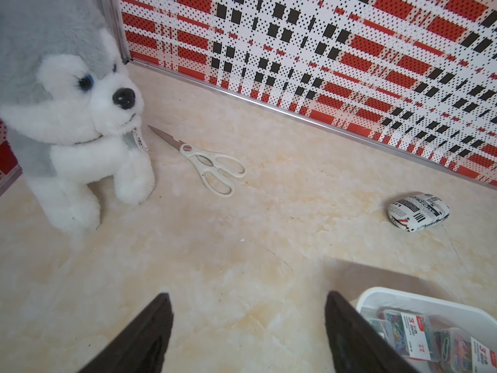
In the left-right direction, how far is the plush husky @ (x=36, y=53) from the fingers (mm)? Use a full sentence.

The left-right offset of the plush husky with respect to the end effector is 141mm to the left.

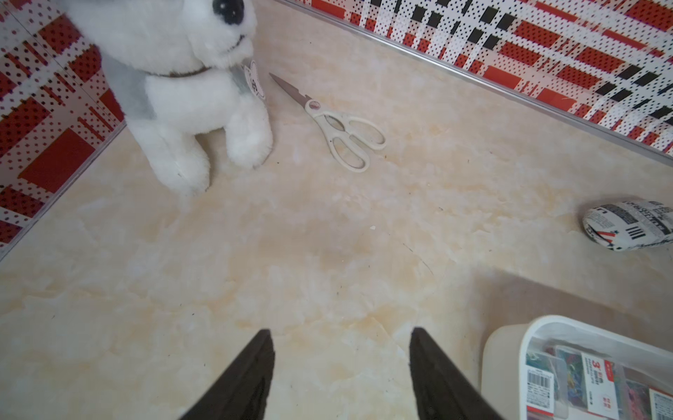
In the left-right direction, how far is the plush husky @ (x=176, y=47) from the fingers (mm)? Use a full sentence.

The left-right offset of the plush husky with respect to the end effector is 106mm to the left.

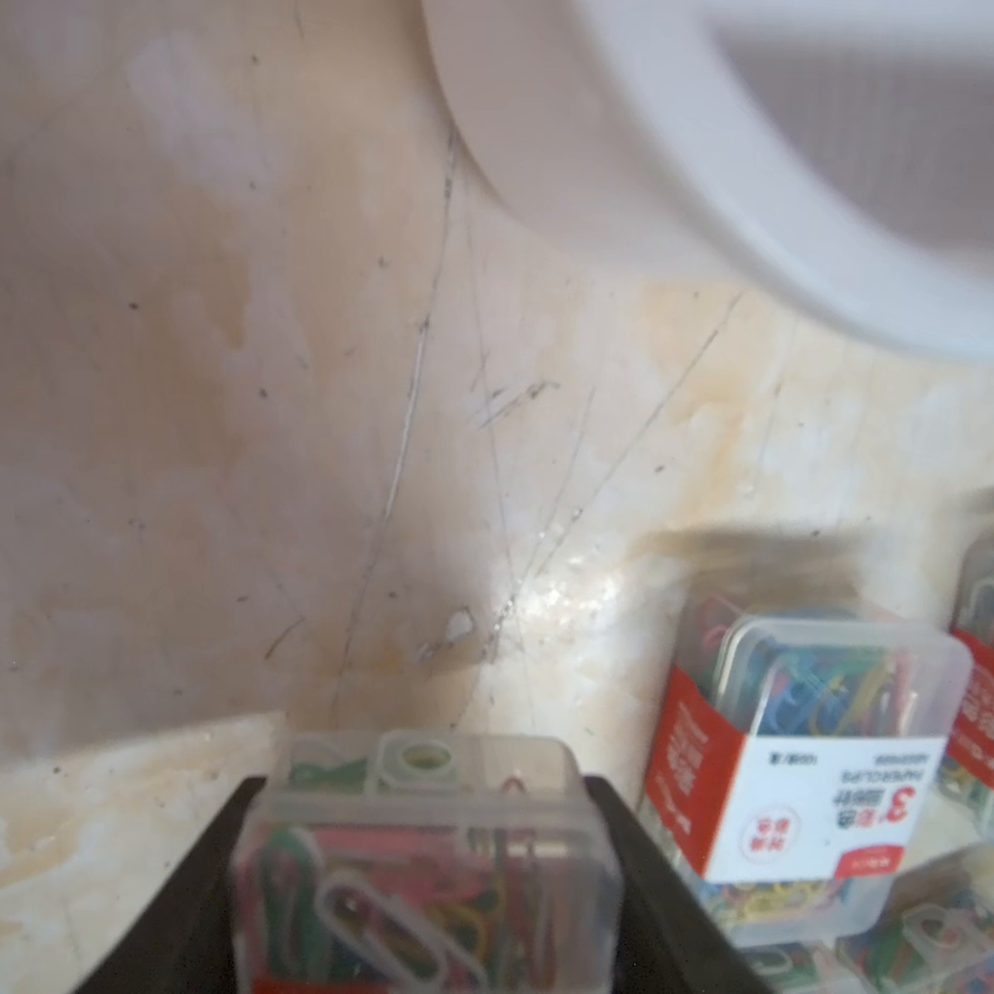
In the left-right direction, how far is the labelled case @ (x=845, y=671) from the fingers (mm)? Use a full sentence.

The left-right offset of the labelled case @ (x=845, y=671) with respect to the end effector is 83mm to the right.

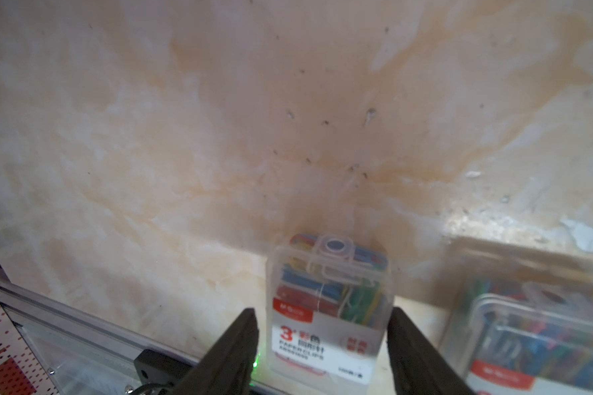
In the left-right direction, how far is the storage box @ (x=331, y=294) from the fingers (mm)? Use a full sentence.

The left-right offset of the storage box @ (x=331, y=294) with respect to the end effector is 4mm to the right.

